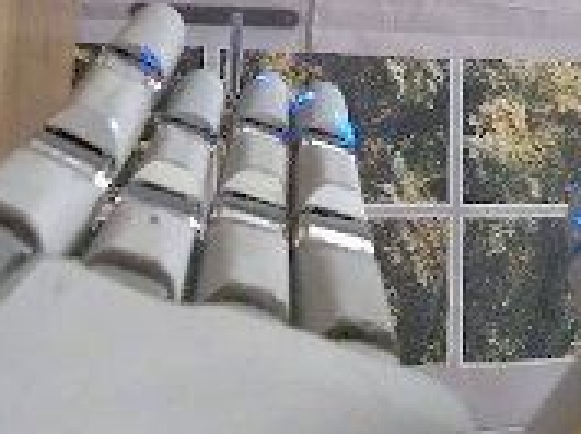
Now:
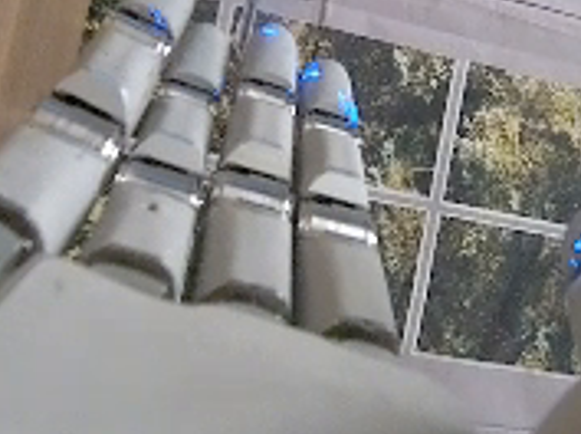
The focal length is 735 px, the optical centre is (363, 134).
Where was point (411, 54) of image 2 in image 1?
[404, 62]
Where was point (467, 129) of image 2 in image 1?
[474, 127]
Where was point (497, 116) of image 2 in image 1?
[501, 107]
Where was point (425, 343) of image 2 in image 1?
[470, 349]
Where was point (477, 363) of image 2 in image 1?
[521, 362]
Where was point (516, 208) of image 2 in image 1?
[538, 196]
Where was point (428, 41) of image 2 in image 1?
[418, 46]
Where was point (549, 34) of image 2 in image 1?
[538, 15]
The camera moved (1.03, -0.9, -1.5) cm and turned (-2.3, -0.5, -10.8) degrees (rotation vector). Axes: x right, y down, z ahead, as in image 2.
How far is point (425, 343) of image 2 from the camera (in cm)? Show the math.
Match in image 1: (470, 349)
Lens distortion: small, but non-square pixels can throw off triangulation
Depth ≈ 62.5 cm
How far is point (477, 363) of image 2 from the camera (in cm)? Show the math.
Match in image 1: (521, 362)
Lens distortion: small, but non-square pixels can throw off triangulation
Depth ≈ 63.6 cm
